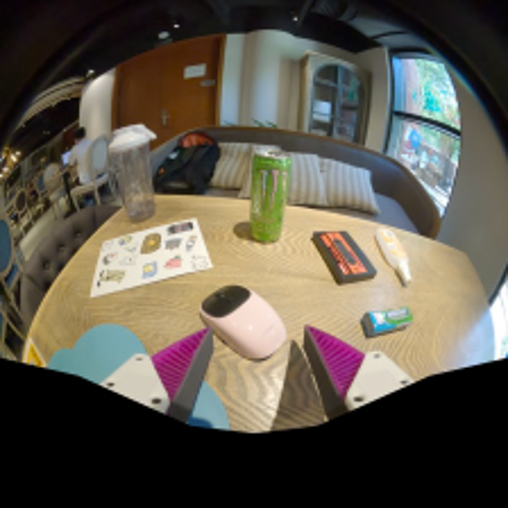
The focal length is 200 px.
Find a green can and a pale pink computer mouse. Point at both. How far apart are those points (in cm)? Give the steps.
Green can: at (271, 171), depth ≈ 26.1 cm
Pale pink computer mouse: at (250, 325), depth ≈ 19.2 cm
Gap in the image plane ≈ 19.0 cm
Depth gap = 26.1 - 19.2 = 6.9 cm
Distance = sqrt(gap in the image plane^2 + depth gap^2) = sqrt(19.0^2 + 6.9^2) = 20.2 cm
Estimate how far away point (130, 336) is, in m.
0.19
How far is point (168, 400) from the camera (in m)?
0.06
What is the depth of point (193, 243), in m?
0.33
